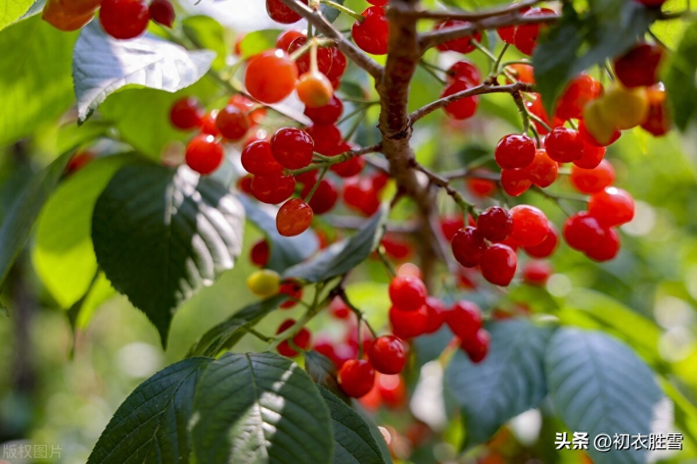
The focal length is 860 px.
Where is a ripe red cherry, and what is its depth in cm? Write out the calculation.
Pixel: (270, 76)
Edge pixels: (251, 95), (290, 58)
Apparent size = sqrt((290 - 251)**2 + (95 - 58)**2) = 54 px
Real size ~ 1.9 cm
Distance = focal length * real size / apparent size = 860 * 1.9 / 54 = 30.3 cm
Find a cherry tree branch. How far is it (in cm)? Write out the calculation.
Pixel: (469, 94)
Edge pixels: (409, 115), (532, 84)
Apparent size = sqrt((532 - 409)**2 + (115 - 84)**2) = 127 px
Real size ~ 4.8 cm
Distance = focal length * real size / apparent size = 860 * 4.8 / 127 = 32.5 cm
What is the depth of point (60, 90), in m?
0.461
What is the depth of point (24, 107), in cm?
45.5
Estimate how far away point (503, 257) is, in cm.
36.8
